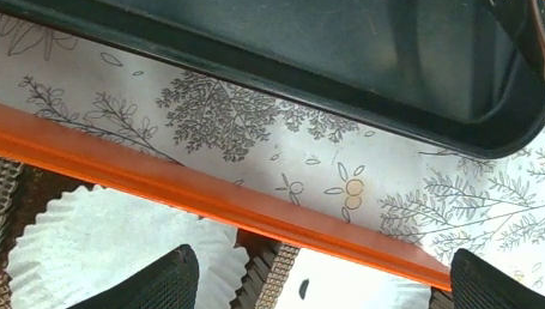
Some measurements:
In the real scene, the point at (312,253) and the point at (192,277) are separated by 121mm, point to point.
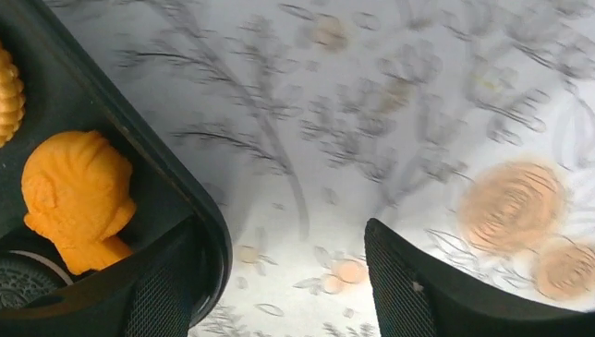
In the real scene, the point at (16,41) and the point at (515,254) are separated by 194mm, point to point.
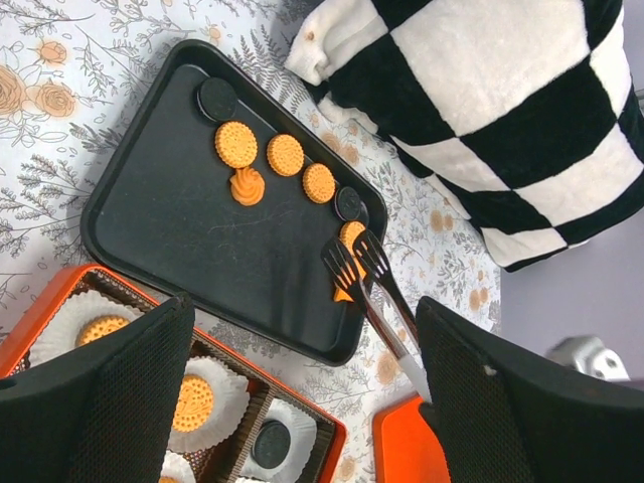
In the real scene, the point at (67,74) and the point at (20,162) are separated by 85mm, point to point.
